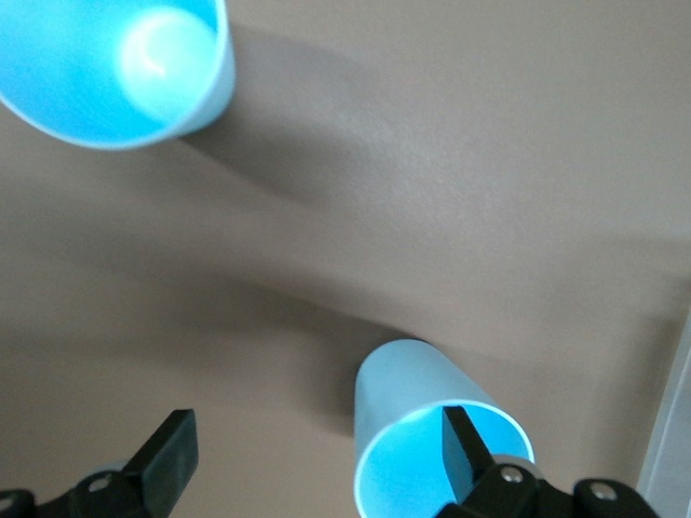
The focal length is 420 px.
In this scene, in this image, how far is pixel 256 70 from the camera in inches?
8.23

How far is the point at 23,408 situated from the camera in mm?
237

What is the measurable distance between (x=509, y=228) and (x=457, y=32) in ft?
0.356

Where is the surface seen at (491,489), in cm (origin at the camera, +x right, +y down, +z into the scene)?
(3.4, 5.4, 9.8)

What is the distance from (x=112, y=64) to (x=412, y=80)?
0.147 metres

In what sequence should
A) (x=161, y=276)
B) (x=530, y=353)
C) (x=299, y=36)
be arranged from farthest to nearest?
(x=530, y=353) → (x=161, y=276) → (x=299, y=36)

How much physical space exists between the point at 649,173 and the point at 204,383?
11.31 inches

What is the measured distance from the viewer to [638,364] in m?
0.268

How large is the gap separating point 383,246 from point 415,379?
0.077 meters

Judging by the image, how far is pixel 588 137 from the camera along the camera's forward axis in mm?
232

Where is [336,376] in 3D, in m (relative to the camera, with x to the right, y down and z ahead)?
(-0.007, 0.070, 0.252)

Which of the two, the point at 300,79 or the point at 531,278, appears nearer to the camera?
the point at 300,79

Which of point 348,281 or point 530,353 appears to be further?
point 530,353

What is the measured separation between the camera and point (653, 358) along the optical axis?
269 millimetres

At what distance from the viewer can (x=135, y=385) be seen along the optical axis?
0.790ft

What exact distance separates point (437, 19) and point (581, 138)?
0.103 meters

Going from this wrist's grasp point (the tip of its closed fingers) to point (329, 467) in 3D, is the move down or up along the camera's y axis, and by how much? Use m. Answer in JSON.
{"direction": "down", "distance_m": 0.073}

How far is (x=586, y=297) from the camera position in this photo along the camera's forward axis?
254 millimetres

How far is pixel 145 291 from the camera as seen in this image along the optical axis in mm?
229

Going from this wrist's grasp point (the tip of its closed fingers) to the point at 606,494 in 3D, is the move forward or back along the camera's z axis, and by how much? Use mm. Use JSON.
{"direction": "back", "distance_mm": 71}

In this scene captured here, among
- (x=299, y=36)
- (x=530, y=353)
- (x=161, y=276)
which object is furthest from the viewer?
(x=530, y=353)

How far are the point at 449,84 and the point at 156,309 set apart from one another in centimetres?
20.1

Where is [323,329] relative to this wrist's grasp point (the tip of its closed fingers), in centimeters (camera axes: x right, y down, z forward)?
(-0.4, -1.9, 8.1)

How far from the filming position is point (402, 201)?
23.1 cm

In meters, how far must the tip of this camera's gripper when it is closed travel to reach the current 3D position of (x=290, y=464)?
0.124

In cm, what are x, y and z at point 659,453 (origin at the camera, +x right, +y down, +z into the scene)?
(20.7, 12.9, 27.6)
